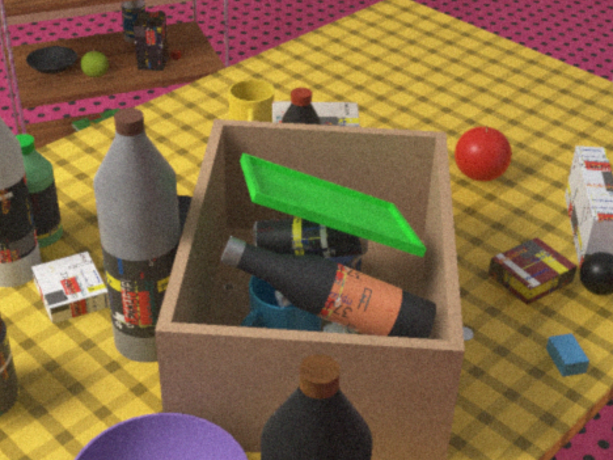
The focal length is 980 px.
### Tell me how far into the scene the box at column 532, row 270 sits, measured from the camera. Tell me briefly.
The camera sees the box at column 532, row 270 at a depth of 4.1 feet.

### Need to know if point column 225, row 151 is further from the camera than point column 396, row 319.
Yes

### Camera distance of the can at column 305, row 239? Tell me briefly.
The estimated depth of the can at column 305, row 239 from the camera is 3.8 feet.

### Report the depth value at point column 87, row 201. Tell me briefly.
The camera is separated from point column 87, row 201 by 4.6 feet.

